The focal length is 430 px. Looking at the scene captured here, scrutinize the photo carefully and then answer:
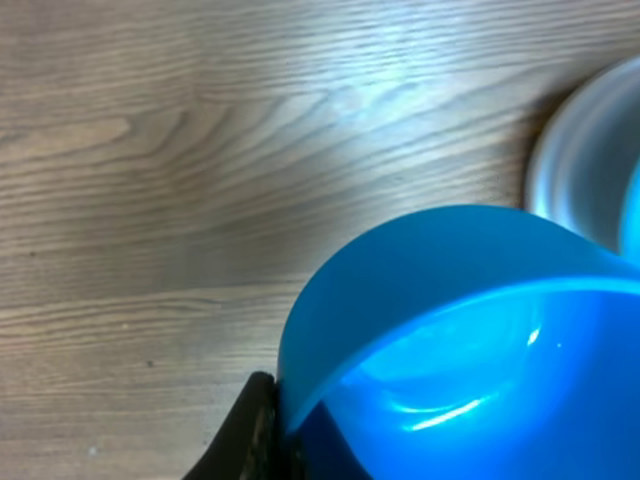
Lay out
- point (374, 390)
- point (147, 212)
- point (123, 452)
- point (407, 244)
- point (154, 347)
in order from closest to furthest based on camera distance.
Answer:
1. point (407, 244)
2. point (374, 390)
3. point (147, 212)
4. point (154, 347)
5. point (123, 452)

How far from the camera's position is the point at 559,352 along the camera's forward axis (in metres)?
0.116

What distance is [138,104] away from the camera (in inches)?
10.62

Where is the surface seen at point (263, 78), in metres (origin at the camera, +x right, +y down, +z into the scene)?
(-0.036, -0.102, 0.271)

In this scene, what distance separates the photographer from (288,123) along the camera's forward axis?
0.916 ft

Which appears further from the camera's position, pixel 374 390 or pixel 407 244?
pixel 374 390

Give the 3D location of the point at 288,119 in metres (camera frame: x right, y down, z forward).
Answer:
(-0.021, -0.078, 0.279)

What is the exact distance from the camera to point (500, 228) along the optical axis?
92 mm

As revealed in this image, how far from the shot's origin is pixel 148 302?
30.3cm

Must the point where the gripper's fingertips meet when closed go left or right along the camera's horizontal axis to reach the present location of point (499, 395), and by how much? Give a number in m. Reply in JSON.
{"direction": "right", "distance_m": 0.059}

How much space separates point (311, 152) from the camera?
0.285 meters

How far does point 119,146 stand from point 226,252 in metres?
0.100

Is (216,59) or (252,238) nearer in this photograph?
(216,59)

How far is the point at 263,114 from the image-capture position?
0.908 ft

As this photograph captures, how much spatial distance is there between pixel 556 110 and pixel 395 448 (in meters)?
0.255

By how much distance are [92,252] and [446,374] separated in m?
0.258

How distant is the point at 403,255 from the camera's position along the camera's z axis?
0.090 m

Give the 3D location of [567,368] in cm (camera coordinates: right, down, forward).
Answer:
(6.3, 3.3, 11.4)

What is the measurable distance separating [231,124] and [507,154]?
182 mm

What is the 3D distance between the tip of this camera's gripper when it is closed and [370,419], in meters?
0.040

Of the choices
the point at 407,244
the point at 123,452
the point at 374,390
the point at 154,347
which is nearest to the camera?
the point at 407,244

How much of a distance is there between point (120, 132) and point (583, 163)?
0.278m

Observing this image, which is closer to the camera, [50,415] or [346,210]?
[346,210]

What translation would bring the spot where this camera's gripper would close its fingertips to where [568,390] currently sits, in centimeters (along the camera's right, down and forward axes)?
(7.1, 0.4, 1.8)

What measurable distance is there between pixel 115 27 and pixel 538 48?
26.3 cm

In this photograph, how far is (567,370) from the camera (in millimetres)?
114

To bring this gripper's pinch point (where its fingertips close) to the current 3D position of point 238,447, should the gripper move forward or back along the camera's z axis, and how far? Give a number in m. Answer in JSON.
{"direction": "back", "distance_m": 0.033}
